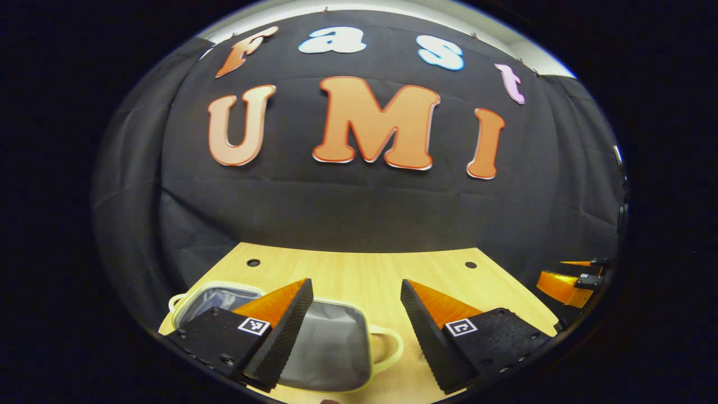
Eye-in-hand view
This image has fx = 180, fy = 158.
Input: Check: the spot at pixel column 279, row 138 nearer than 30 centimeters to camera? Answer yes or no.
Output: No.
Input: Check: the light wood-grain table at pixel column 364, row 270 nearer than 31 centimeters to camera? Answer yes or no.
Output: No.
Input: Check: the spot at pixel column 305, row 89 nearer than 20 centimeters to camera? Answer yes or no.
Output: No.
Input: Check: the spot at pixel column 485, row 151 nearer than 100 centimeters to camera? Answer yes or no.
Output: Yes.
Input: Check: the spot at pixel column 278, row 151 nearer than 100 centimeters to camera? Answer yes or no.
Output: Yes.
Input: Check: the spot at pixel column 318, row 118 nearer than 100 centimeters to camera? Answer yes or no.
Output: Yes.
